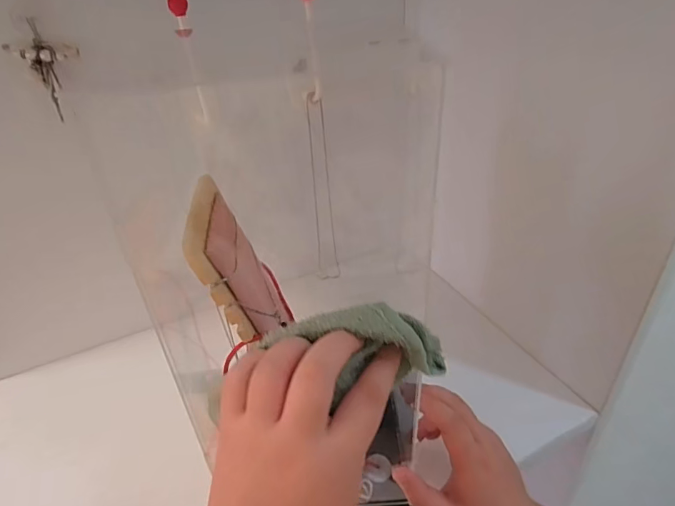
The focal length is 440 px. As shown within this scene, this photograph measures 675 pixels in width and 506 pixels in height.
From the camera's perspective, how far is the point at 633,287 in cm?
36.4

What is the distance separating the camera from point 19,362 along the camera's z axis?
0.500 meters

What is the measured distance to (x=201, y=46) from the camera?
0.455 meters

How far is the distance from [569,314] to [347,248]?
282mm

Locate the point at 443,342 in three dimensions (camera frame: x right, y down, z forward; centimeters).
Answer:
(14.6, 12.2, 61.0)

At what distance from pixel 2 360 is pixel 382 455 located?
0.433 m

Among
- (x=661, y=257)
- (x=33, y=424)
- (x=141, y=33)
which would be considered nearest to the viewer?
(x=661, y=257)

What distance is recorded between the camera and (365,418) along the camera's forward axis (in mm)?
224

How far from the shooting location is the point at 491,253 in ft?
1.617

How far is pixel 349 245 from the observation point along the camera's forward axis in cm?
60.5

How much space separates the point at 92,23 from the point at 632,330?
0.557 meters

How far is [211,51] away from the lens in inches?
18.12

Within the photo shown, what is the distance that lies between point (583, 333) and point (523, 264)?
8.4 cm

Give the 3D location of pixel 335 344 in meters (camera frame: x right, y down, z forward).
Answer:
(-0.001, 0.045, 0.218)

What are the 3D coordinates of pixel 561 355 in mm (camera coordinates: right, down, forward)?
(229, 105, 460)

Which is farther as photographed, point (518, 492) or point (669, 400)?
point (669, 400)

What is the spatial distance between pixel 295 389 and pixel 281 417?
0.054 feet

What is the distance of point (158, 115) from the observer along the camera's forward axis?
46.6 cm

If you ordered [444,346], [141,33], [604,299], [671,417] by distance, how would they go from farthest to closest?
[671,417]
[444,346]
[141,33]
[604,299]

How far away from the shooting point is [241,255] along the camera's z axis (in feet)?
0.956

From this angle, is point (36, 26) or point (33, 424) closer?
point (36, 26)

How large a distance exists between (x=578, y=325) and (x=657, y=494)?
1416 millimetres

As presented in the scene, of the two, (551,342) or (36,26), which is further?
(551,342)
